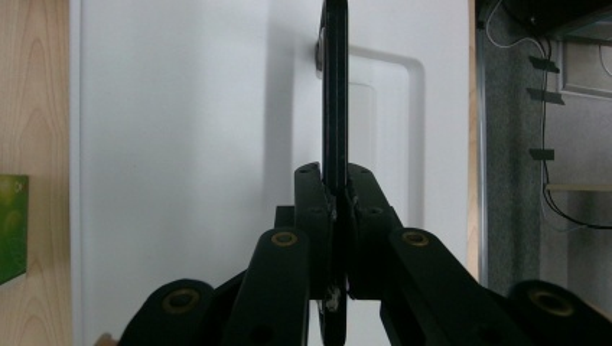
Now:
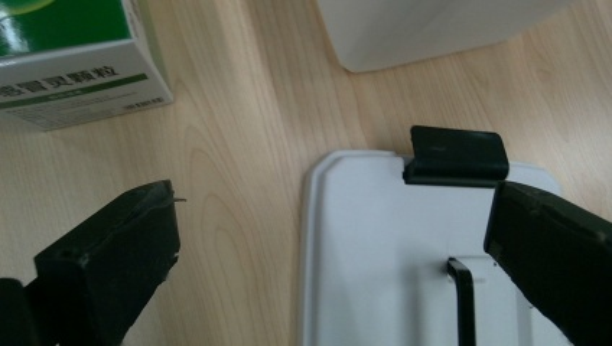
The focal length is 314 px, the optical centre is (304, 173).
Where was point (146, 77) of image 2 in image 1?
out of view
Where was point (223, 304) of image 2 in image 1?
out of view
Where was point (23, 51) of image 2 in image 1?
out of view
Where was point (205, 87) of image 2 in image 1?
[57, 268]
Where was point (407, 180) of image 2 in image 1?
out of view
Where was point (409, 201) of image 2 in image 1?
out of view
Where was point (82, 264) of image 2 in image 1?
on the gripper
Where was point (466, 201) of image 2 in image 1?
out of view
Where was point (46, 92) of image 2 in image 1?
out of view
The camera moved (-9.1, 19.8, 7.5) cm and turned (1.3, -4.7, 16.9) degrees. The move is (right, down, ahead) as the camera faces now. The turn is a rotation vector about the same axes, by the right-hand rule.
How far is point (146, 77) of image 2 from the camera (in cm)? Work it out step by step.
Match in image 1: out of view, so can't triangulate
Estimated depth: about 15.4 cm
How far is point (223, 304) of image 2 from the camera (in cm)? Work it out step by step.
Match in image 1: out of view, so can't triangulate
Estimated depth: about 18.9 cm
